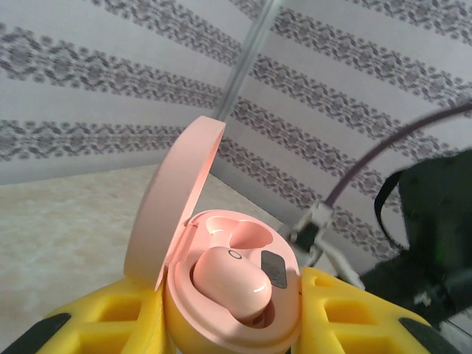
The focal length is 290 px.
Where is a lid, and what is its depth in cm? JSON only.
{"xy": [173, 199], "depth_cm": 6.4}
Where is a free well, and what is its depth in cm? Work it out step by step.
Location: (240, 230)
Edges: (208, 229), (272, 238)
Size in pixels = sqrt((272 - 208)**2 + (238 - 229)**2) = 65 px
Real size ~ 2.4 cm
Distance = focal length * real size / size in pixels = 290 * 2.4 / 65 = 10.7 cm
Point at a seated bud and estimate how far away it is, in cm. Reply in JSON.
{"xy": [232, 284], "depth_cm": 7.1}
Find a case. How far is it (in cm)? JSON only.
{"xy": [221, 324], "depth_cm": 6.6}
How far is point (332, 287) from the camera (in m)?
0.077
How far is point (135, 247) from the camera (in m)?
0.068
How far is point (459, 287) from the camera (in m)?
0.210
